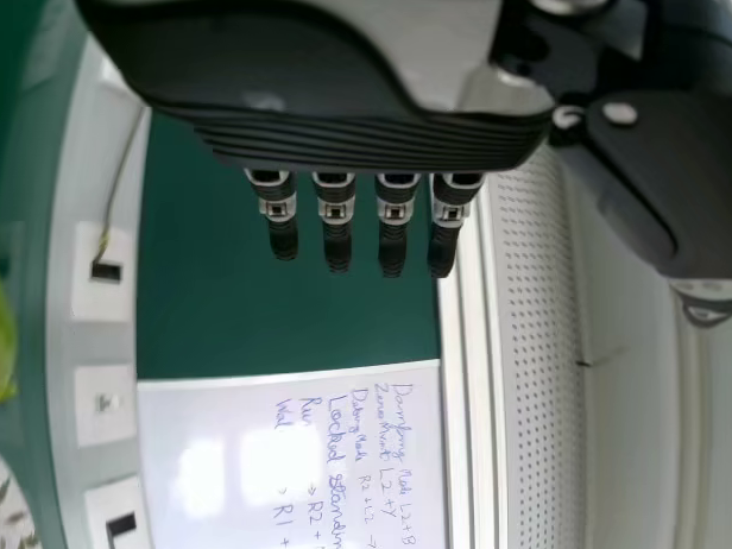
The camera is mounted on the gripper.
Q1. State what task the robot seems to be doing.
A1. No clear task is under way; the hand is empty and just held out in front of the wall.

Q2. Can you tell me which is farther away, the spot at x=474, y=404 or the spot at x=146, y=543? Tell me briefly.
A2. It's the spot at x=474, y=404.

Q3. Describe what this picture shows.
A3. A black and grey robotic hand with its fingers extended is seen in front of a wall with a dark green board and a whiteboard with handwriting, in a view that appears turned sideways.

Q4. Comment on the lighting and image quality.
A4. Indoor light with bright glare on the whiteboard; slightly soft focus.

